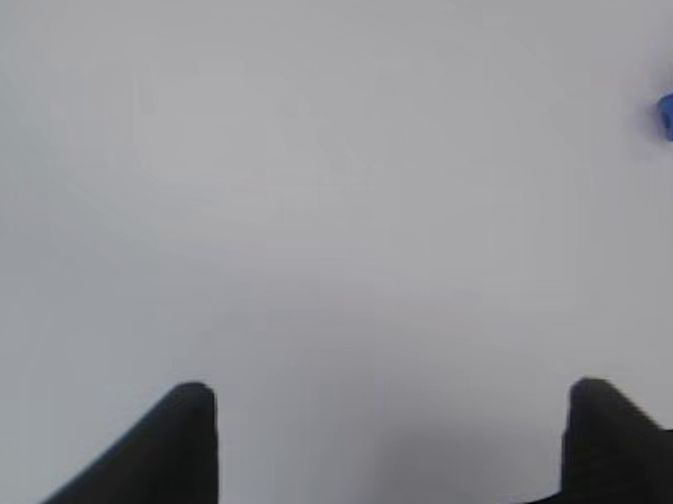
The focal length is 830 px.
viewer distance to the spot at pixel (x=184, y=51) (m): 0.359
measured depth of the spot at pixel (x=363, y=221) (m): 0.362
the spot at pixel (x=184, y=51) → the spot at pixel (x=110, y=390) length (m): 0.148
